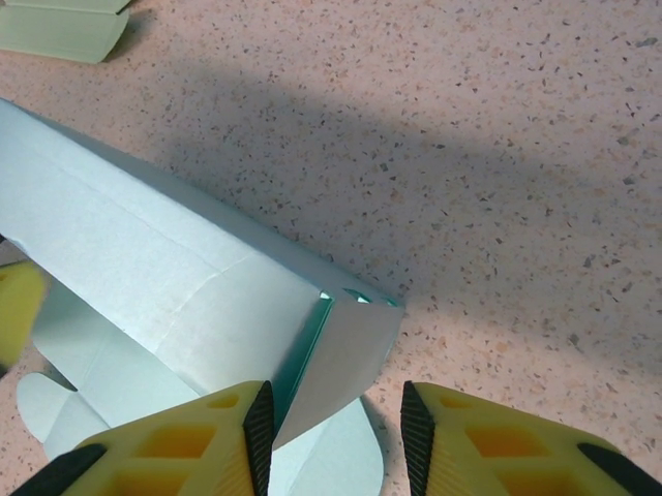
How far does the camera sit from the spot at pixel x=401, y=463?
Looks like 6.7 inches.
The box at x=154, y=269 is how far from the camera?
It's 4.3 inches away.
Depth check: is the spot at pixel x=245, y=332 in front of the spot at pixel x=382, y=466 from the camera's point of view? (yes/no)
yes
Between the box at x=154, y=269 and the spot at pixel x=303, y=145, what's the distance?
Somewhere around 5.2 inches.
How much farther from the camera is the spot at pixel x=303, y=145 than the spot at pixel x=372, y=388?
Something like 1.4 inches.
